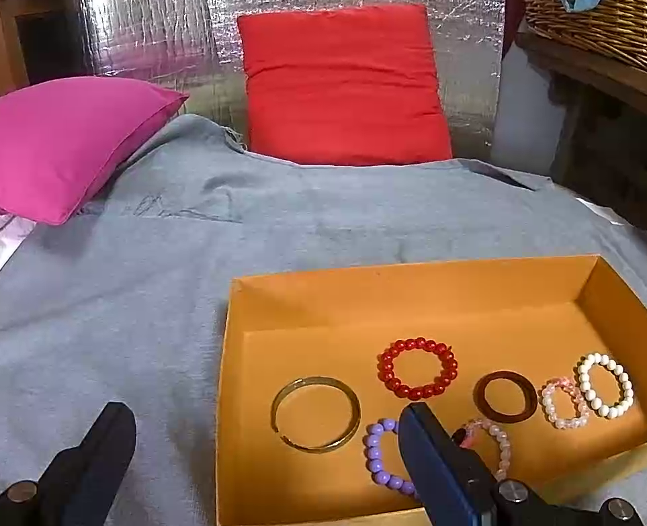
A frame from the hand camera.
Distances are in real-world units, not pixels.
Input: Can you estimate how far the spot at (200, 495) is from the spot at (523, 396)? No need to be exact.
Output: 0.25 m
Input: Now find how far the spot at (440, 283) is from the spot at (567, 141). No need to be exact.
Output: 0.92 m
Input: Depth reading at the spot at (547, 381)? No need to be exact.
Output: 0.30 m
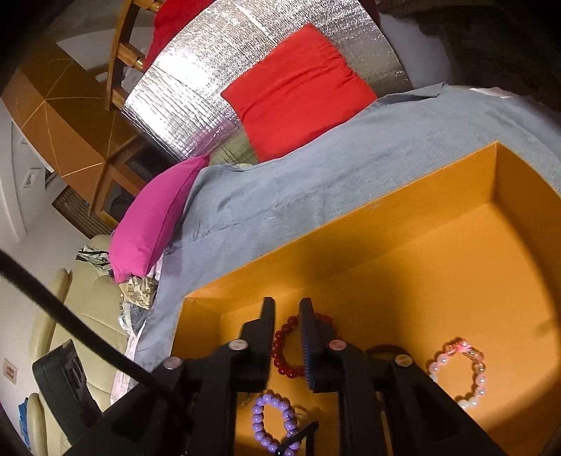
Input: Can you estimate how far the spot at (385, 356) is from the spot at (203, 314)? No need to be exact.
Output: 0.22 m
Input: Now find how far the spot at (442, 237) is from the spot at (365, 89). No need to be exact.
Output: 0.51 m
Input: Depth reading at the spot at (124, 118)? No need to be exact.
Output: 0.67 m
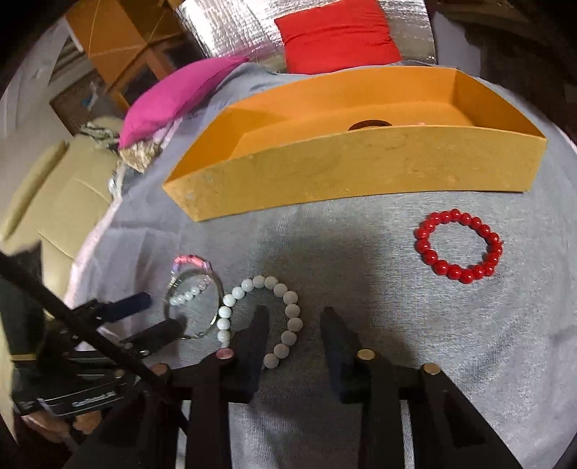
Input: Can you estimate how far the spot at (268, 295) is from the spot at (252, 122)? No need to be exact.
Output: 0.29 m
Input: Now find how far the spot at (447, 205) is from the spot at (402, 89). No need to be exact.
Output: 0.21 m
Input: Depth reading at the spot at (268, 295)? No need to be exact.
Output: 0.16 m
